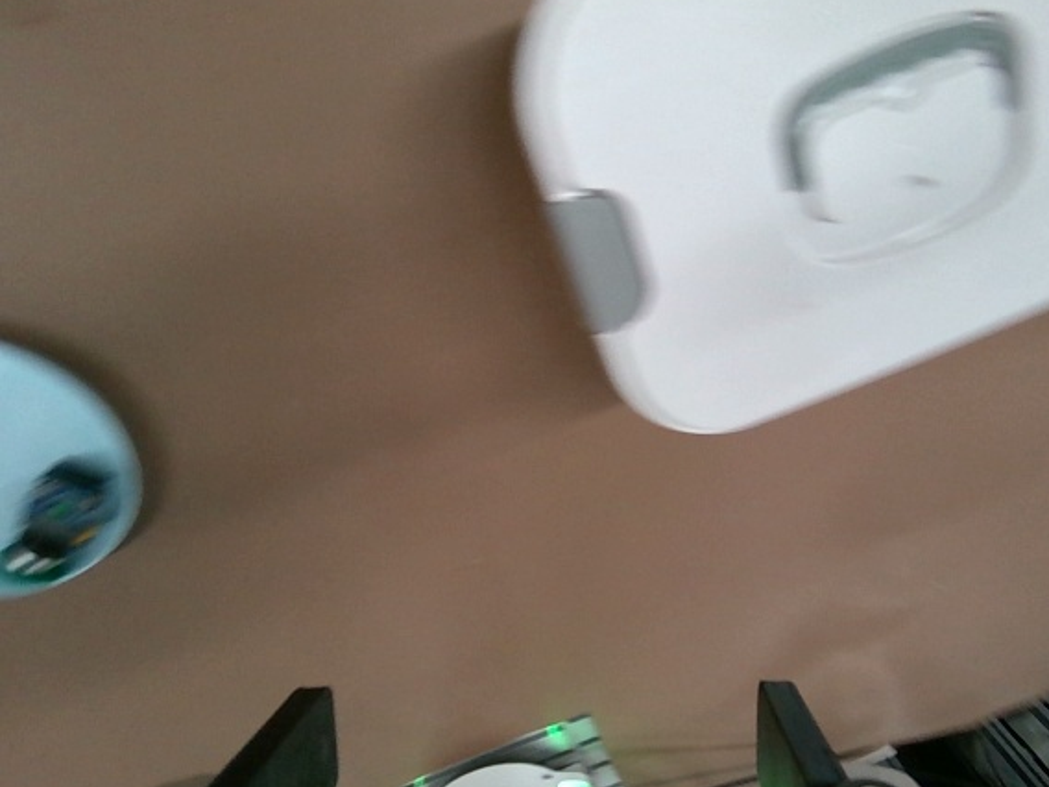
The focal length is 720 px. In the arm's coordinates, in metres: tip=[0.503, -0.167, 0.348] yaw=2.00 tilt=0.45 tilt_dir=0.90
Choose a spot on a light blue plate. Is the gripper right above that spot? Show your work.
Light blue plate: at (56, 420)
Where the gripper would land: (459, 276)
Gap right in the picture: about -0.263 m
Gap up in the picture: about -0.068 m
Picture right, in the arm's axes = (cos(yaw), sin(yaw)) = (cos(2.00), sin(2.00)) = (-0.416, 0.909)
Picture up, in the arm's axes = (-sin(yaw), cos(yaw)) = (-0.909, -0.416)
Move = gap right * picture right + gap up * picture up = -0.263 * (-0.416, 0.909) + (-0.068) * (-0.909, -0.416) = (0.171, -0.211) m
Goal = tip + move = (0.503, -0.167) + (0.171, -0.211) = (0.674, -0.378) m
Distance to move = sqrt(0.171^2 + (-0.211)^2) = 0.272 m
Lined up (within 0.02 m)? 0.272 >= 0.02, so no
